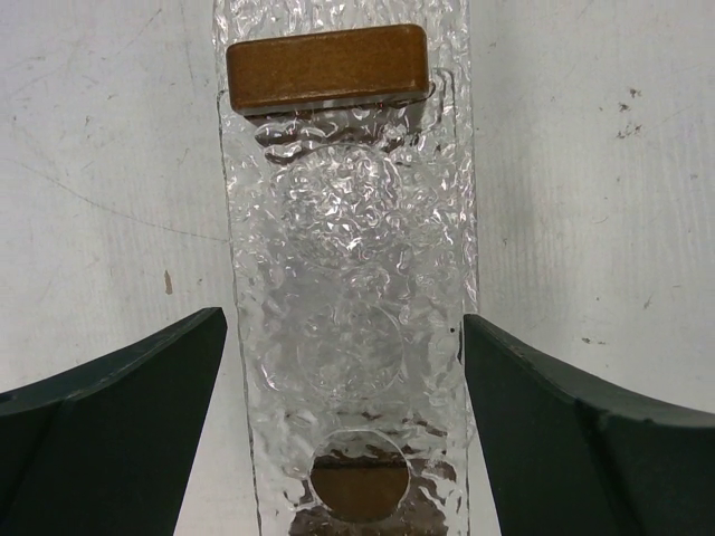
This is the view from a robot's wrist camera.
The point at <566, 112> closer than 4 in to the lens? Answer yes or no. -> No.
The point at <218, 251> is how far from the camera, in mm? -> 221
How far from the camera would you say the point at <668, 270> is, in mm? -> 201
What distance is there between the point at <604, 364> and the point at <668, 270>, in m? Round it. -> 0.05
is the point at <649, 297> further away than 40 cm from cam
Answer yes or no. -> No.
